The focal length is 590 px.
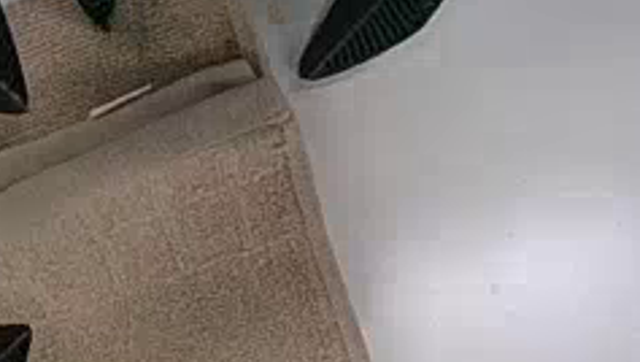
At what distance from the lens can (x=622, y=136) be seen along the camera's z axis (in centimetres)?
33.6

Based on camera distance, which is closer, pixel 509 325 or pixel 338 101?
pixel 338 101

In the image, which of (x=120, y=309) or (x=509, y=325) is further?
(x=509, y=325)

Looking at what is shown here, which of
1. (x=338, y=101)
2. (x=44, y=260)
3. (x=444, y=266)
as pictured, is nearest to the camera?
(x=44, y=260)

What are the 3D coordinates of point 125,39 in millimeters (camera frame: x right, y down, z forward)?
(-80, -58, 235)

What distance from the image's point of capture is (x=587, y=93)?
0.322m

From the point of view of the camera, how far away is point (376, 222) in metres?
0.308

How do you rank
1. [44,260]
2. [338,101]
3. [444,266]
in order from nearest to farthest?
[44,260] → [338,101] → [444,266]

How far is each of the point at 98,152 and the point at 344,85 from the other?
0.119 metres

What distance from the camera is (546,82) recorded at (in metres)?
0.313

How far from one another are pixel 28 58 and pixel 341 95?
0.458 feet

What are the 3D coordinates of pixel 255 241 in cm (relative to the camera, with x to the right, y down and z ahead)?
(-2.9, 2.6, 25.2)

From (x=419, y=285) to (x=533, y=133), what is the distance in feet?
0.321

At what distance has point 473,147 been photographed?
312mm

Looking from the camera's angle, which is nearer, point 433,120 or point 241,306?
point 241,306

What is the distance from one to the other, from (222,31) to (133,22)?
1.45 inches

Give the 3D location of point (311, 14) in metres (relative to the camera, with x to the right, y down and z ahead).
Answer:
(-0.005, -0.075, 0.273)

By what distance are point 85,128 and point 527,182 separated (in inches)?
8.95

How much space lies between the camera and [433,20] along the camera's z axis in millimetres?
287

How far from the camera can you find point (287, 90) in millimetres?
277

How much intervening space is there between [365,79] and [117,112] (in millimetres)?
118

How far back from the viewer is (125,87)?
238mm

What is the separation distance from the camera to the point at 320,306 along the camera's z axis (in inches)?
10.48
